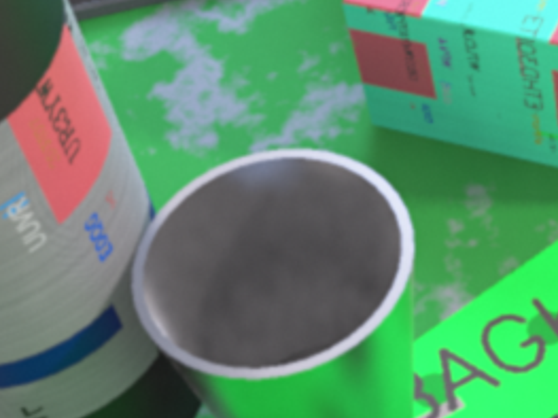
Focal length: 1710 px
Which is farther from the spot the photo was taken from, the point at column 158, row 149 or the point at column 102, row 181?
Answer: the point at column 158, row 149
What's the distance to the cup at pixel column 287, row 298 from the camera position?
Answer: ~0.527 m
I want to know how far the point at column 493, row 88 is from the camera.
Answer: ~0.556 m
Depth of the point at column 525, row 26 from the viewer?
Answer: ~0.532 m
Give the range difference of the point at column 317, row 37 relative to the point at column 149, row 319.
Answer: ~0.173 m
How far off is the point at column 22, row 310 from whoever took this picture?
Answer: ~0.459 m
